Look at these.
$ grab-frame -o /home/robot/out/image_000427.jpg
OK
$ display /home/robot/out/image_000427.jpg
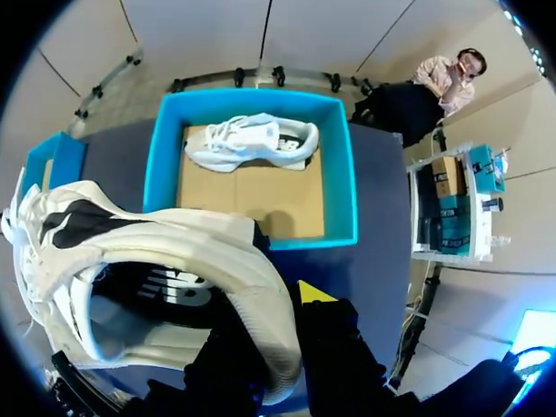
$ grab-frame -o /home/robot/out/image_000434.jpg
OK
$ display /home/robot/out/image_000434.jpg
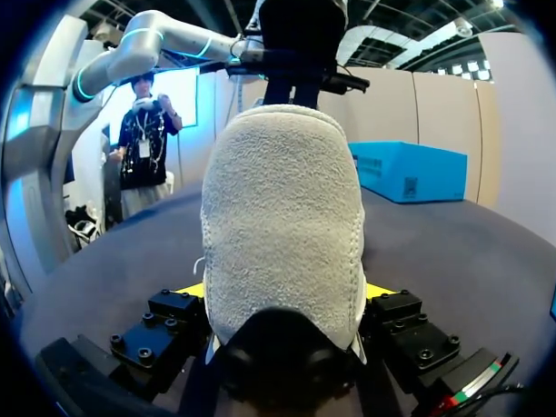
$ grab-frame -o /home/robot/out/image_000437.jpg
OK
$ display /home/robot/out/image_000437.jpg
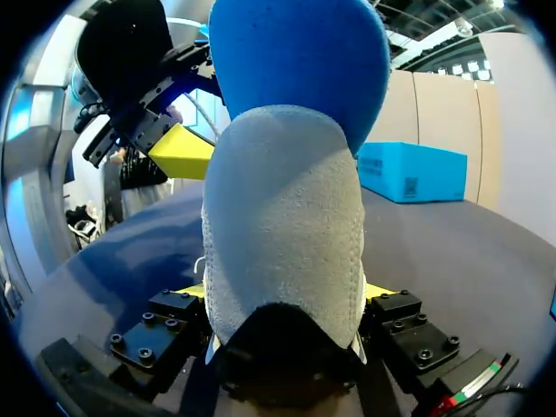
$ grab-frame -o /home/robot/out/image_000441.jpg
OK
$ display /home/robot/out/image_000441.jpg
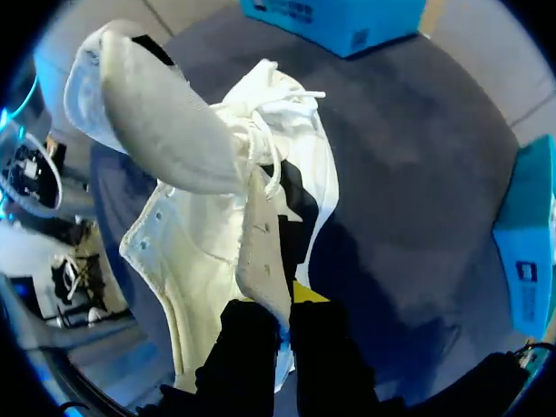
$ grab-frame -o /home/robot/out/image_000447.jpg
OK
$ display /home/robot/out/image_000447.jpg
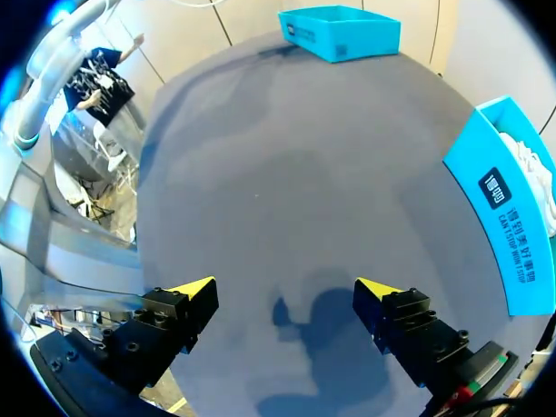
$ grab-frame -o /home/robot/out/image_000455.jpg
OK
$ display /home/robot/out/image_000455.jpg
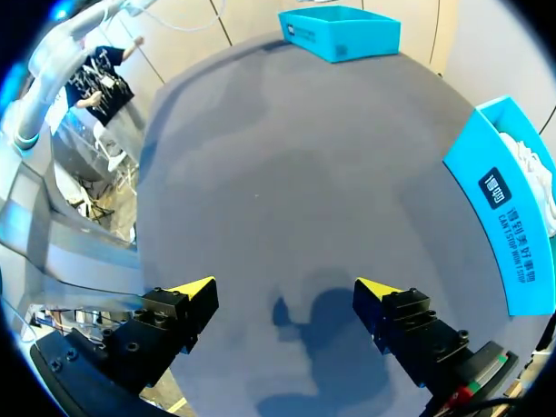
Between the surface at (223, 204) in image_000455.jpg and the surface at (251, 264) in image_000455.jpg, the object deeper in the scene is the surface at (223, 204) in image_000455.jpg.
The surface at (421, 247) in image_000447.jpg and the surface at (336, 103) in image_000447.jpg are 0.327 m apart.
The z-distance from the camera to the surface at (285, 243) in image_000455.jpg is 0.272 m.
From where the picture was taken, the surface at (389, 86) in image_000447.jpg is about 0.345 m away.
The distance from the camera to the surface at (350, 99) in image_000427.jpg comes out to 1.430 m.
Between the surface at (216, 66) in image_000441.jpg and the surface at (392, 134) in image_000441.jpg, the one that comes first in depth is the surface at (392, 134) in image_000441.jpg.
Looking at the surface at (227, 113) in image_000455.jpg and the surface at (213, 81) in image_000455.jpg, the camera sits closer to the surface at (227, 113) in image_000455.jpg.
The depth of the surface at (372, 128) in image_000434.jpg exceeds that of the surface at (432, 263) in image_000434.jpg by 1.542 m.
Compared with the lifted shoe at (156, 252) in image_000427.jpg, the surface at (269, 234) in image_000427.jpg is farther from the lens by 0.357 m.
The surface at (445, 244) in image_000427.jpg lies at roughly 0.968 m from the camera.
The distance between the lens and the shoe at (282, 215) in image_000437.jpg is 0.057 m.
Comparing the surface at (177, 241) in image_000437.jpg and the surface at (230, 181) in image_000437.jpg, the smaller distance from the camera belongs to the surface at (230, 181) in image_000437.jpg.
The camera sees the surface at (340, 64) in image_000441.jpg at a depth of 0.253 m.
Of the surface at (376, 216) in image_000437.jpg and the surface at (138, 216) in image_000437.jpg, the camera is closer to the surface at (376, 216) in image_000437.jpg.
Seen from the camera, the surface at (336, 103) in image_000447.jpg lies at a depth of 0.354 m.
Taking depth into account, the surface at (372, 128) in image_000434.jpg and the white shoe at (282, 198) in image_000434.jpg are 2.080 m apart.
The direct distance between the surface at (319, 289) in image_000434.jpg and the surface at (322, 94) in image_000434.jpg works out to 2.067 m.
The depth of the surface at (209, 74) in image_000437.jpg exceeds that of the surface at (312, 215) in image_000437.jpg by 0.039 m.
